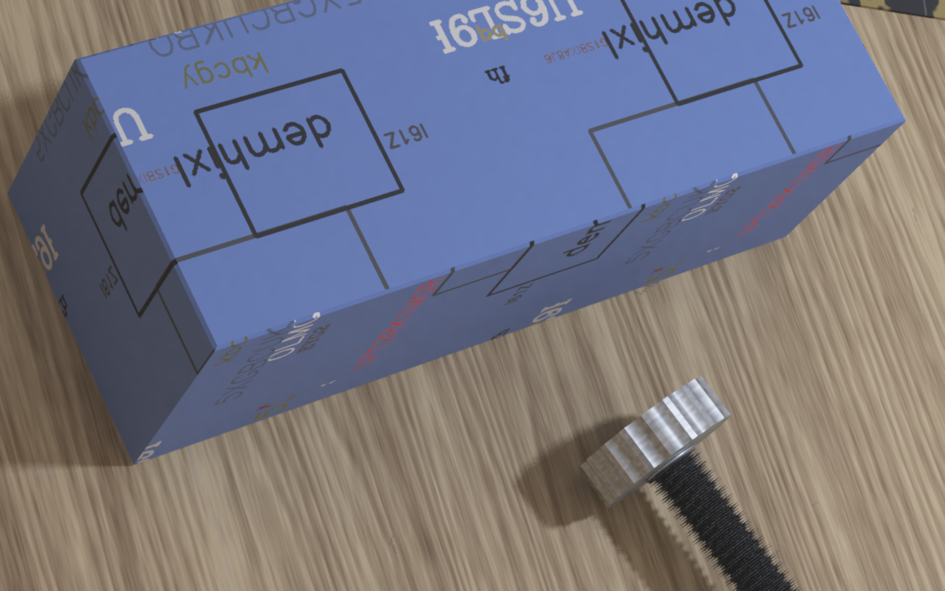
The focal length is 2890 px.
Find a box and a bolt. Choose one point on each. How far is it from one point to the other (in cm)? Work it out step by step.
Box: at (416, 182), depth ~ 66.5 cm
Bolt: at (684, 482), depth ~ 71.0 cm
Offset in the image plane ~ 9.7 cm
Depth offset = 71.0 - 66.5 = 4.5 cm
Distance = sqrt(offset in the image plane**2 + depth offset**2) = sqrt(9.7**2 + 4.5**2) = 10.7 cm
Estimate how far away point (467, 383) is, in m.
0.729
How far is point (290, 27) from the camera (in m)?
0.671
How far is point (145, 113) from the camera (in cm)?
64.7
